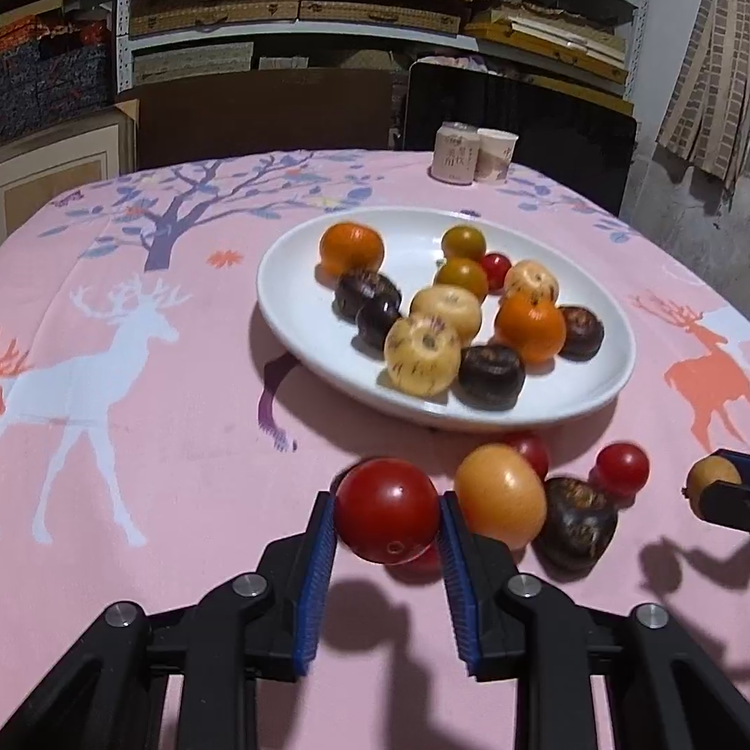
Would a 5 centimetres slot accommodate the red tomato at (388,509) widthwise? Reply YES or NO.
YES

